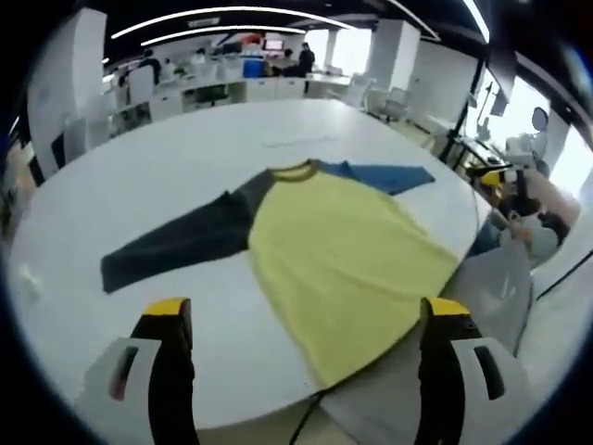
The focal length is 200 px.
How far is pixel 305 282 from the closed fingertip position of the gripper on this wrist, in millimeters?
164

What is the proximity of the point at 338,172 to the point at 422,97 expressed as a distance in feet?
17.09

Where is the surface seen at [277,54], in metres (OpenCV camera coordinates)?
(-0.706, -4.288, 3.829)

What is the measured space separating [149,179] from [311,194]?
44.2cm

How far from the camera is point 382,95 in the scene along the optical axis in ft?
9.69

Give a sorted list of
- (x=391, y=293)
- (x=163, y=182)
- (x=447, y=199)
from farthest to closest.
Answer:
(x=447, y=199) → (x=163, y=182) → (x=391, y=293)

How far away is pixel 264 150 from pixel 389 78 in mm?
4238

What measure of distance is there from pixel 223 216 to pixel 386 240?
314mm

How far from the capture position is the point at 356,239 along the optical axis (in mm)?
352

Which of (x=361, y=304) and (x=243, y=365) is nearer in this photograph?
(x=243, y=365)

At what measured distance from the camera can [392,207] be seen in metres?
0.43

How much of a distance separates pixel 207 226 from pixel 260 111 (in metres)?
0.72

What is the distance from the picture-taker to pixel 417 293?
281mm

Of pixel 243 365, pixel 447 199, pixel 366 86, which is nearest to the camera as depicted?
pixel 243 365

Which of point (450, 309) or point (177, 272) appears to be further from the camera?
point (177, 272)

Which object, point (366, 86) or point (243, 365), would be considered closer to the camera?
point (243, 365)

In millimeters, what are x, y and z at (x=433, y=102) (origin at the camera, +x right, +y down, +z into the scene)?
(3187, -2833, 3463)

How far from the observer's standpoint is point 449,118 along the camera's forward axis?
327.3 centimetres

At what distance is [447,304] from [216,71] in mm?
2570

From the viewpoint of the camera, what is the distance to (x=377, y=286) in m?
0.29

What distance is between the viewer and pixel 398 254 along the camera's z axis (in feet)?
1.10

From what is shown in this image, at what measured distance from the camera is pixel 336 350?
0.21 metres

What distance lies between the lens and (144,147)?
0.53 metres

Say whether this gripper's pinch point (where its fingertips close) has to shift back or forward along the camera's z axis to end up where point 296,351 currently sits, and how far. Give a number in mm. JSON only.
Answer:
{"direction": "forward", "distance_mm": 84}

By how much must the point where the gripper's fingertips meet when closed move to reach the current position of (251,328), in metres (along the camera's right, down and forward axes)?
(-0.067, 0.097, 0.099)

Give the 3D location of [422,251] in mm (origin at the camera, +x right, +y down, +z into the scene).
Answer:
(240, 70, 346)

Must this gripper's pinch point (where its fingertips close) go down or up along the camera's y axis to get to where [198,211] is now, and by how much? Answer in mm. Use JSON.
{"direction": "up", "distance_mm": 61}
